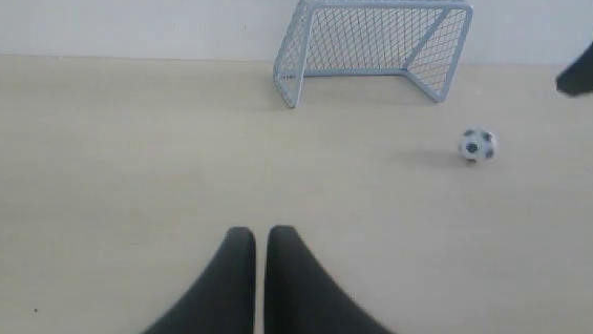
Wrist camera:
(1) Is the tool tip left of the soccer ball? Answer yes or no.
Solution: Yes
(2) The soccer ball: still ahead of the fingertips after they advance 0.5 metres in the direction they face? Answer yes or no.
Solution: No
